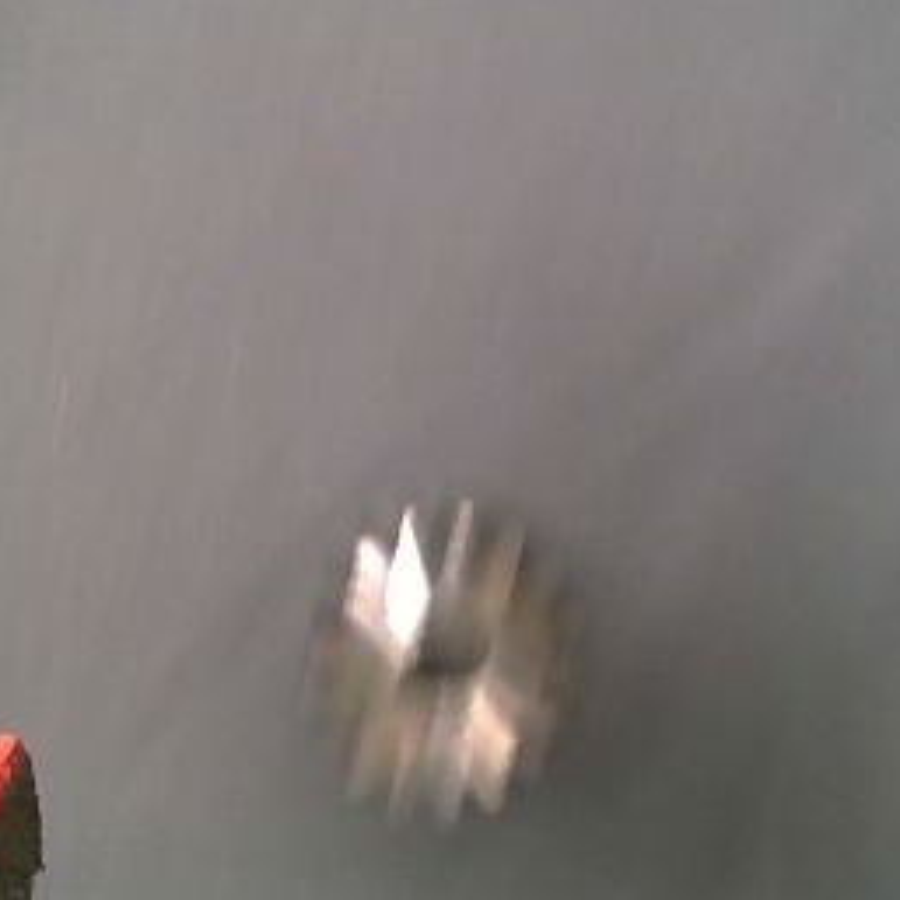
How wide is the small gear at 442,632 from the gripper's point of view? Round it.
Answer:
5cm
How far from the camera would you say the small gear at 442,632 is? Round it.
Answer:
29cm
